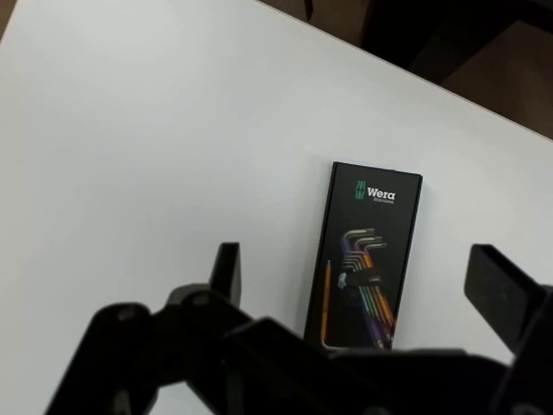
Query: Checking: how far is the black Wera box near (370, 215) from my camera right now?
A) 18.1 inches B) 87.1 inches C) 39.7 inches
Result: A
